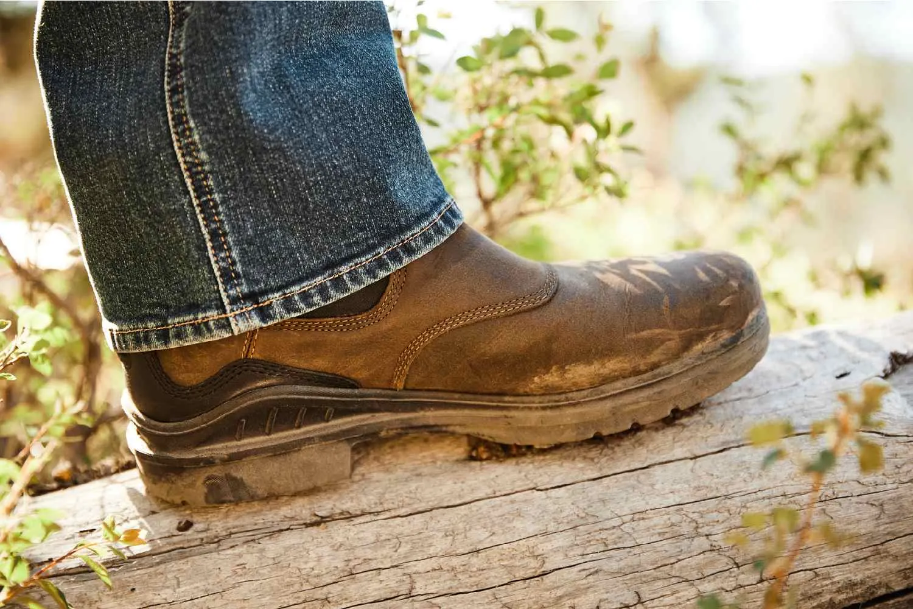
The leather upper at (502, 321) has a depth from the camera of 42.5 centimetres.
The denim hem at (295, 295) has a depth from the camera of 38.2 centimetres.
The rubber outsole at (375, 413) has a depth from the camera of 43.1 centimetres.
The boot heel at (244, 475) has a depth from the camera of 41.8 centimetres.
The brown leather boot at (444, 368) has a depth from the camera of 42.7 centimetres.
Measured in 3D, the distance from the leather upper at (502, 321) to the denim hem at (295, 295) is 10.1 centimetres.
